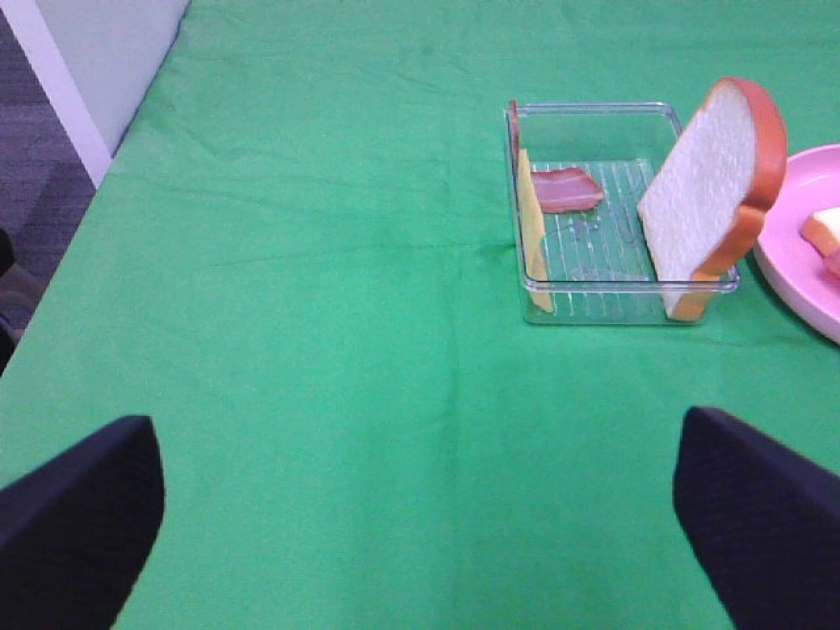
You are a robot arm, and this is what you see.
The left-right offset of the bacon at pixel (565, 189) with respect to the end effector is 12.4 centimetres right.
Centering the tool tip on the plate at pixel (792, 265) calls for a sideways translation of 26.8 centimetres right.
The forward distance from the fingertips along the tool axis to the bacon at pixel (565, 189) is 40.8 centimetres.
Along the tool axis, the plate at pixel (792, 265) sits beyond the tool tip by 32.9 centimetres.
